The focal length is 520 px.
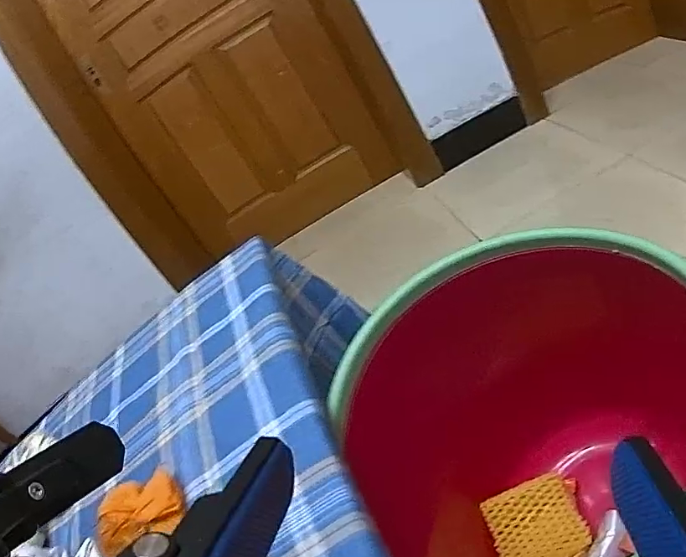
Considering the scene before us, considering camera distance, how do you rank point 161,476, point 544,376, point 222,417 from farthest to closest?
point 544,376
point 222,417
point 161,476

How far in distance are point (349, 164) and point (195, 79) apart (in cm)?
63.9

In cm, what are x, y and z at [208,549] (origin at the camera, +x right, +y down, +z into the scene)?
(-2.5, 4.5, 7.8)

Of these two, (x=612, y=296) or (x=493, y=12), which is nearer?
(x=612, y=296)

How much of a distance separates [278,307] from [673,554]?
33.6cm

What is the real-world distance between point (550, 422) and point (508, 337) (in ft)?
0.377

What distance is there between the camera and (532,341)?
0.365 meters

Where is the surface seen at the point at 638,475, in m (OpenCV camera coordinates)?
(0.060, 0.041, 0.088)

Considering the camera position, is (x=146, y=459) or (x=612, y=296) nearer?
(x=612, y=296)

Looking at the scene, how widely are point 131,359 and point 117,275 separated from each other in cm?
129.8

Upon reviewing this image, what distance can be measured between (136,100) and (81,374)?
1.007m

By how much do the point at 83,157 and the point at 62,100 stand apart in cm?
19.4

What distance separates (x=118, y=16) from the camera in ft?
4.821

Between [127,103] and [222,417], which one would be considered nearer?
[222,417]

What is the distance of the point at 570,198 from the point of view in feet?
4.040

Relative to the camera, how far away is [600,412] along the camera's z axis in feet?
1.323

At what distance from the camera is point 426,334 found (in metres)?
0.354

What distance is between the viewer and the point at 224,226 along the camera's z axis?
188.9 cm

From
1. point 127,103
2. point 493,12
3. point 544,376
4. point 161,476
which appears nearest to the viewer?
point 161,476

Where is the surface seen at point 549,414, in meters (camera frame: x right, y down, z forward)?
(0.177, 0.119, 0.410)

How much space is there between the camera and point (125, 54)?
153.8cm

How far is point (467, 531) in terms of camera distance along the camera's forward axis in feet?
1.206

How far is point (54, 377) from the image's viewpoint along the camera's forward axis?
1744mm
